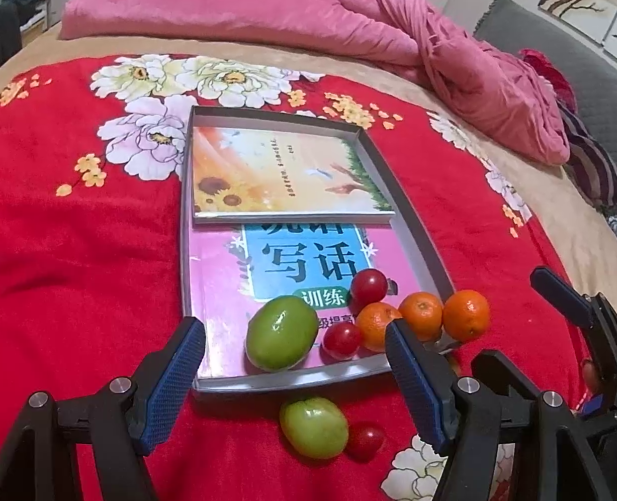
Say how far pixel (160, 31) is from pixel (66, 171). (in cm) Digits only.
47.4
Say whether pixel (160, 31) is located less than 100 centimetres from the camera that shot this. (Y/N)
Y.
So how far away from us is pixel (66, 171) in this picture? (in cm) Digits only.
22.6
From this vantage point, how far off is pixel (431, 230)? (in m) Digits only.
0.343
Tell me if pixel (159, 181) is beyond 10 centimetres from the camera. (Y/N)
Y.
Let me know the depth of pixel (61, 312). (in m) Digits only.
0.175
